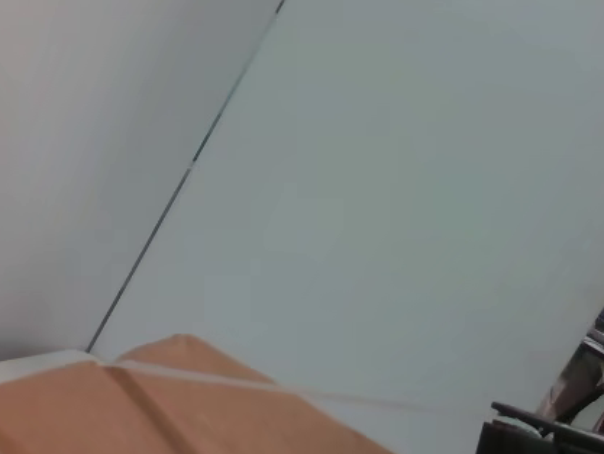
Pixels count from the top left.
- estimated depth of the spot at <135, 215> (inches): 33.9
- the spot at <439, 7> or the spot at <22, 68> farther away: spot at <439, 7>
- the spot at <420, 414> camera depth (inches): 31.0
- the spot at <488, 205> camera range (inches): 30.1
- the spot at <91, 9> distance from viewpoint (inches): 27.5
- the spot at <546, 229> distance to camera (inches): 29.5
